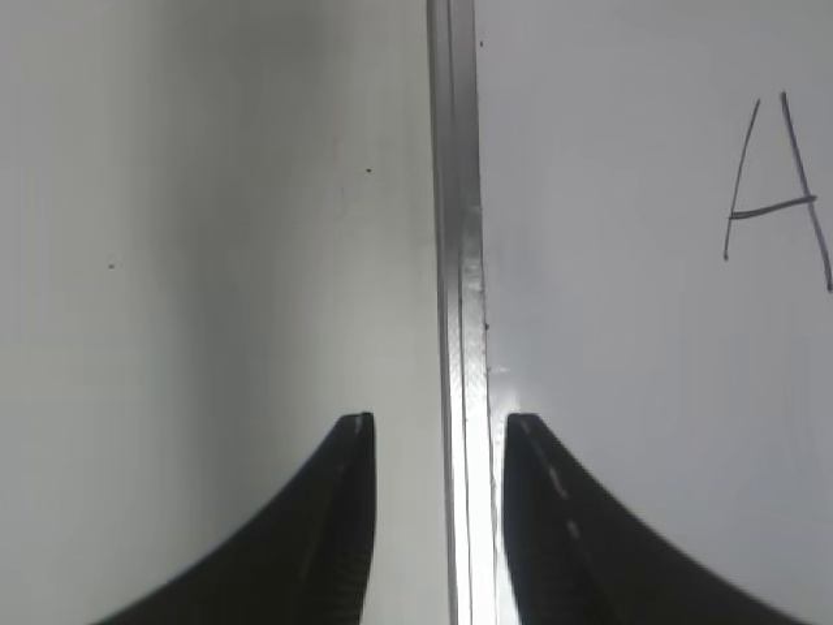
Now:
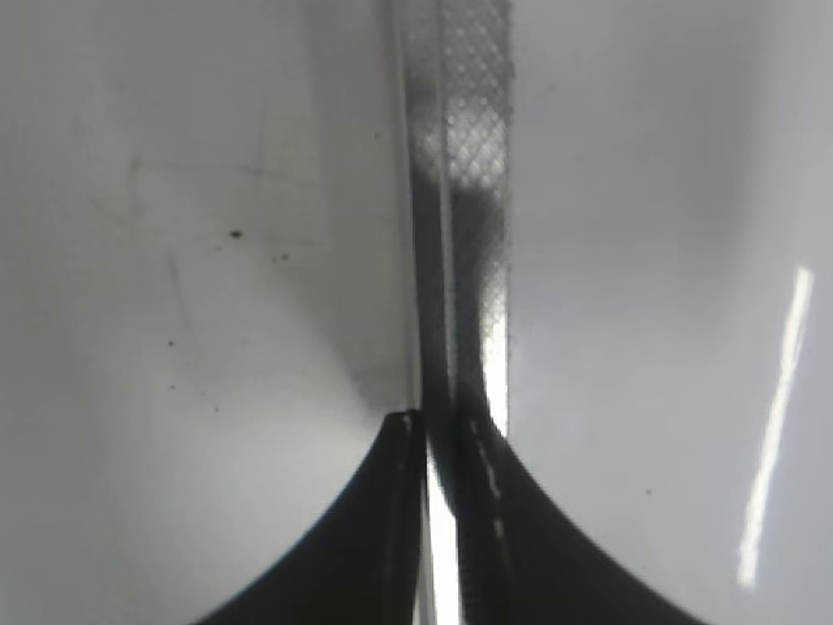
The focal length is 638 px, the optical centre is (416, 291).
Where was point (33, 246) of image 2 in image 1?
[289, 161]
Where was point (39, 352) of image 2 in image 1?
[281, 207]
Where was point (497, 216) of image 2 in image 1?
[474, 157]
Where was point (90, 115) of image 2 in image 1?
[321, 111]
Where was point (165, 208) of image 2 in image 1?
[342, 149]
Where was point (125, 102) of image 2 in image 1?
[334, 107]
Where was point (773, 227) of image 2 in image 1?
[595, 172]
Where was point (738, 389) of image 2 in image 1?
[593, 254]
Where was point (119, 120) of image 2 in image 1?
[331, 114]
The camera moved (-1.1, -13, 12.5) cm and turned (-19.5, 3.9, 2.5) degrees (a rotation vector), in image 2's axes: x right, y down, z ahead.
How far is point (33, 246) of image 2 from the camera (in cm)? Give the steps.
In image 1: (289, 161)
Lens distortion: small
Corrected for the turn = (289, 161) rotated by (19.5, -3.9, -2.5) degrees = (209, -89)
Parallax in y = -89 - 246 = -335 px
Pixels from centre = -89 - 291 = -380 px
Depth = (focal length × move down - pixels from centre × move ahead) / parallax = (638 × (-13) - (-380) × 12.5) / (-335) = (-8294 - (-4750)) / (-335) = -3544 / (-335) = 10.6 cm
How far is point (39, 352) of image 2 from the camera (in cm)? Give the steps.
In image 1: (281, 207)
Lens distortion: small
Corrected for the turn = (281, 207) rotated by (19.5, -3.9, -2.5) degrees = (207, -30)
Parallax in y = -30 - 352 = -382 px
Pixels from centre = -30 - 291 = -321 px
Depth = (focal length × move down - pixels from centre × move ahead) / parallax = (638 × (-13) - (-321) × 12.5) / (-382) = (-8294 - (-4012.5)) / (-382) = -4281.5 / (-382) = 11.2 cm
